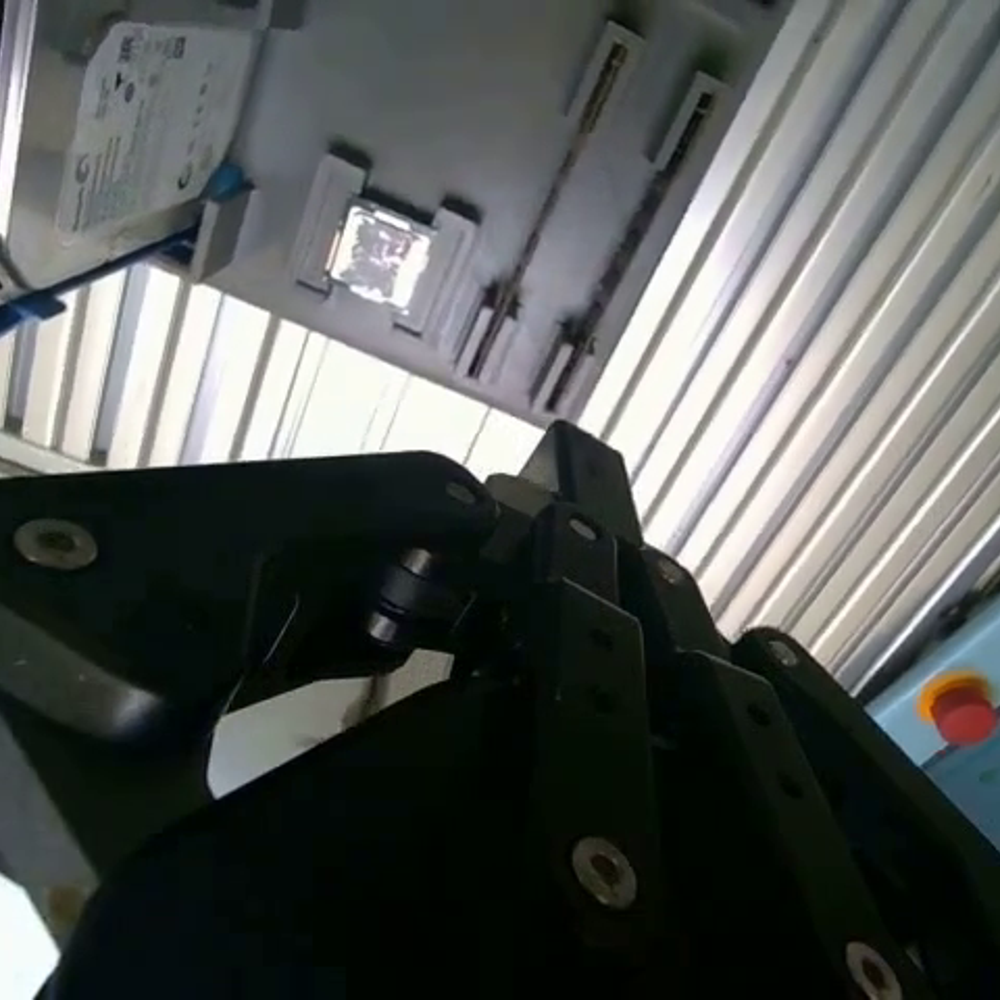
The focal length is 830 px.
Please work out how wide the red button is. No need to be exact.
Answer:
Approx. 3 centimeters.
